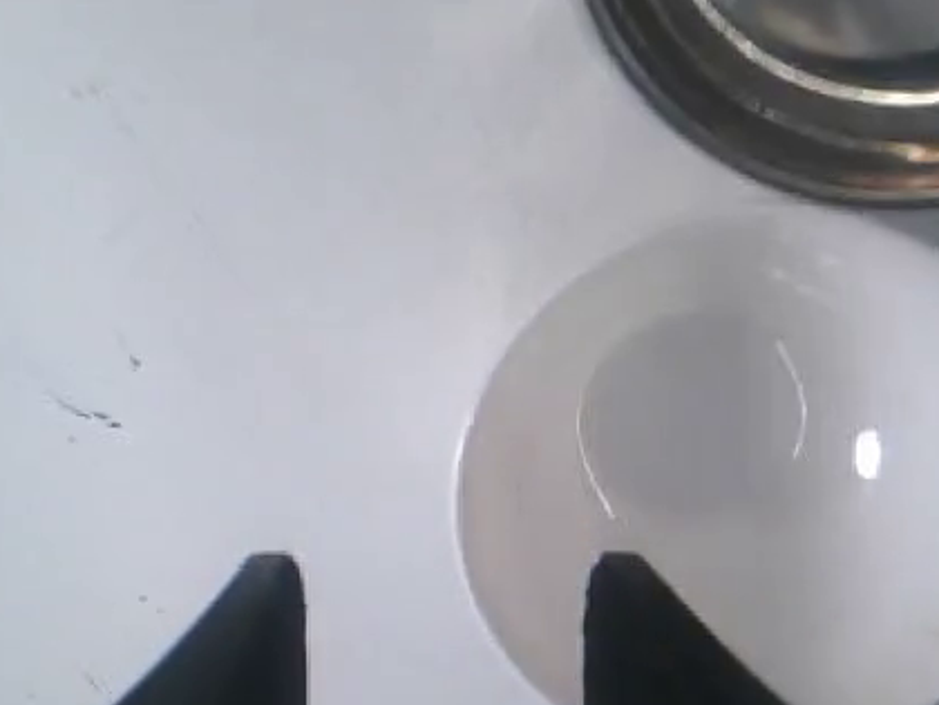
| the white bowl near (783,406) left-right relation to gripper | Right |
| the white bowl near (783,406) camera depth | 10.6 inches |
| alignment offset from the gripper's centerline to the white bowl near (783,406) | 3.3 inches to the right, 1.5 inches down |
